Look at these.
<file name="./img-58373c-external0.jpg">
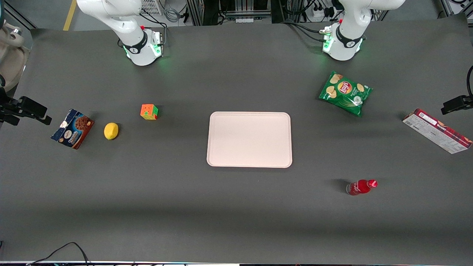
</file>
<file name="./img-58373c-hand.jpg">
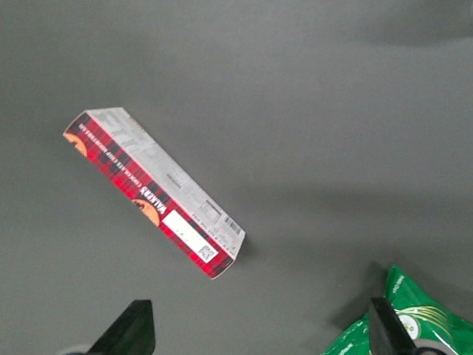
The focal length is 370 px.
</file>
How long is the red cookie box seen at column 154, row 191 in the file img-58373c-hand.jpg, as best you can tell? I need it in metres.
0.239 meters
